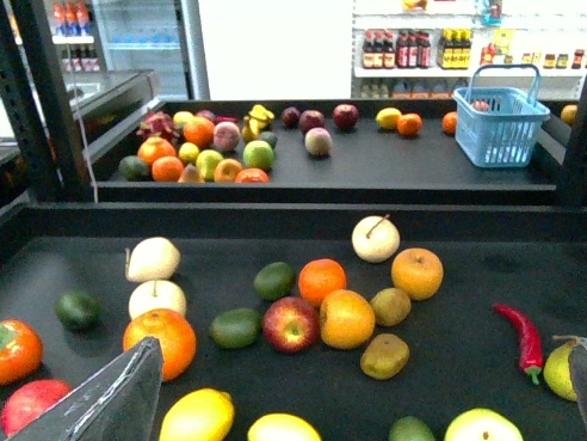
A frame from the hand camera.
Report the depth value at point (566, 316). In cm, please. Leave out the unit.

72.9

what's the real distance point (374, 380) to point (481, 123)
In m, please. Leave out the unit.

0.902

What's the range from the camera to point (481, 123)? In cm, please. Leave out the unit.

127.9

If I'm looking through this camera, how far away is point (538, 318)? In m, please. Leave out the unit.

0.727

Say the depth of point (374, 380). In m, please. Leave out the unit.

0.631

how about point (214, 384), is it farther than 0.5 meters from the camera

Yep

